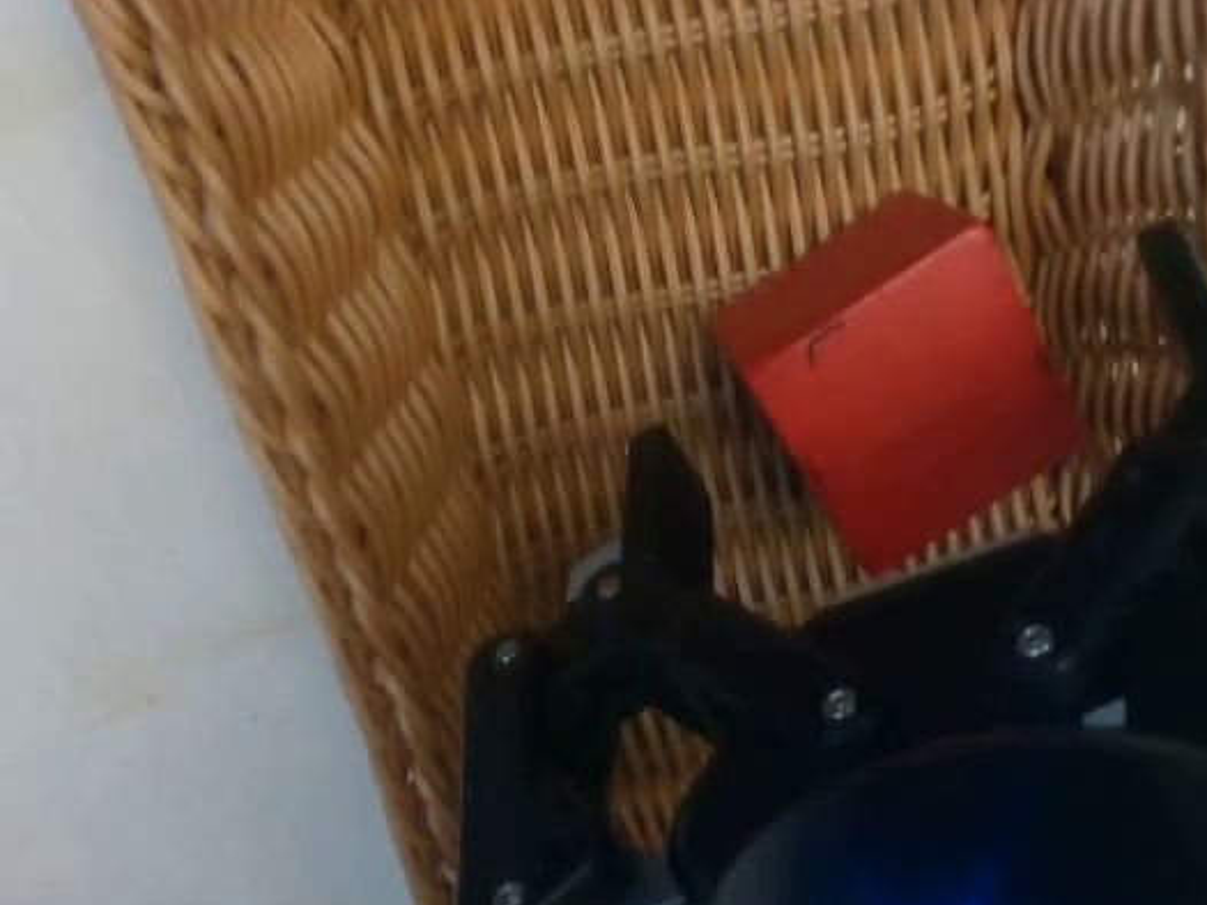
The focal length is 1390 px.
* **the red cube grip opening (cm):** 4.9
